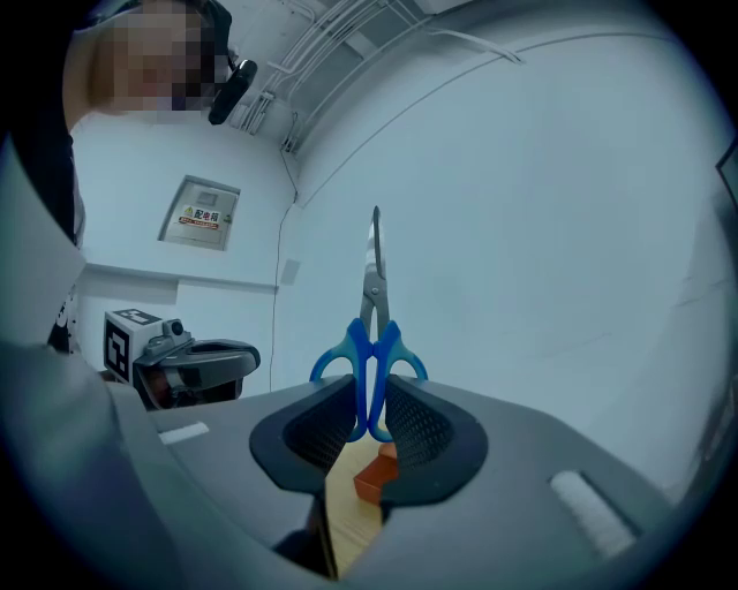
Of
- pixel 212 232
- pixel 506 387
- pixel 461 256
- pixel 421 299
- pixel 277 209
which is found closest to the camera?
pixel 506 387

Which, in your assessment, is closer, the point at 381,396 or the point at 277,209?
the point at 381,396

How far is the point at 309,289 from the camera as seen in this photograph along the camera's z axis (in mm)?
1056

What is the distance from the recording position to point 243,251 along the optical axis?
1.06m

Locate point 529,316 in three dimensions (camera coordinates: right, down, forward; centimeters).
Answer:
(38.8, 6.3, 33.3)

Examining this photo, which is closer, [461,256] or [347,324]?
[461,256]

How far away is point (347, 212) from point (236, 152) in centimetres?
141.6

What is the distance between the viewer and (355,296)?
76.4 cm

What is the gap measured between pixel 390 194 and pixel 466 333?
62.1 cm

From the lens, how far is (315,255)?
1.07 meters

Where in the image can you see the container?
(375, 474)

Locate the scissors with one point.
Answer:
(371, 335)

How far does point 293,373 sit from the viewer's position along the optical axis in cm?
111.2

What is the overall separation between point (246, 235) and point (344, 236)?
81.7cm

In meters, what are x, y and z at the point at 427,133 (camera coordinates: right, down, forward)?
(0.248, -0.689, 0.584)

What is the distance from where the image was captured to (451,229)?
500 mm

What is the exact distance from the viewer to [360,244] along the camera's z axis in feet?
2.57

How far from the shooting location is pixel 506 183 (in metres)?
0.38

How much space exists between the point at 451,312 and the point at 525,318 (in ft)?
0.65
